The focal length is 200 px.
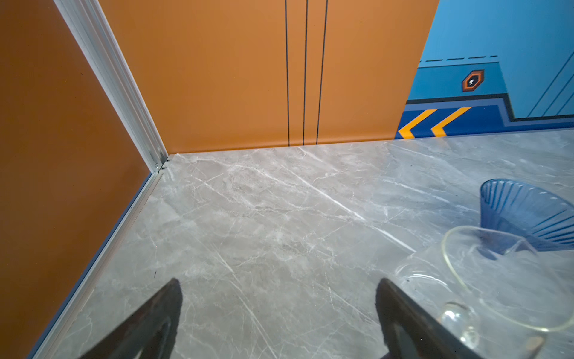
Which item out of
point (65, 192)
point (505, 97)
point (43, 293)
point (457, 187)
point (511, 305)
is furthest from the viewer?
point (505, 97)

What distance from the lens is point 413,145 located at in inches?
18.55

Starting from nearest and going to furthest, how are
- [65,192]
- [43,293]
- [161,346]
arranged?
1. [161,346]
2. [43,293]
3. [65,192]

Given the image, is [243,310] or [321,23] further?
[321,23]

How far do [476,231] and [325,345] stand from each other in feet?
0.904

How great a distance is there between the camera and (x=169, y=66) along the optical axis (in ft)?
1.349

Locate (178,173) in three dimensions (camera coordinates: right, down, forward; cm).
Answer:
(-22.2, -0.3, 43.9)

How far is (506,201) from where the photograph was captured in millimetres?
268

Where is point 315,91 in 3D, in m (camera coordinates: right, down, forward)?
(0.080, -0.176, 0.450)

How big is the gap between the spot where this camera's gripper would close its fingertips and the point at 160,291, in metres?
0.050

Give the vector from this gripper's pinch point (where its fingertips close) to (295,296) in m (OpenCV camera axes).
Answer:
(0.021, 0.089, 0.156)

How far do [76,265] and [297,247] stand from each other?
330mm

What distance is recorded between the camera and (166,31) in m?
0.376

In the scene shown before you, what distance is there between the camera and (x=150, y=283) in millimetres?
272

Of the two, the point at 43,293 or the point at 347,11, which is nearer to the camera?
the point at 43,293

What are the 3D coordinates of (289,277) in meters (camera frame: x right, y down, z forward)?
(0.013, 0.127, 0.267)

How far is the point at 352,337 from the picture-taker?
0.217 meters

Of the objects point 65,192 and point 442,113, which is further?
point 442,113

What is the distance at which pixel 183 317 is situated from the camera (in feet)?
0.789

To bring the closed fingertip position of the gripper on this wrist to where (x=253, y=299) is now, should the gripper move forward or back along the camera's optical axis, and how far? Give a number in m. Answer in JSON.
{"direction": "forward", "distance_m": 0.157}

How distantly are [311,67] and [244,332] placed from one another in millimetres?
437

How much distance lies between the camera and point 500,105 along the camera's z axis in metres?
0.484

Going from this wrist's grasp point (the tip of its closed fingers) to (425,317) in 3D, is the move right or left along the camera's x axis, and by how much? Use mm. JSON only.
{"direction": "right", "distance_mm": 51}

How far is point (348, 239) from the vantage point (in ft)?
0.989

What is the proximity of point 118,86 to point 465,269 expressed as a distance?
2.123ft

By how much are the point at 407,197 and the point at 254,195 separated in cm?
27.5

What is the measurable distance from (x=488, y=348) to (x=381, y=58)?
44.3cm
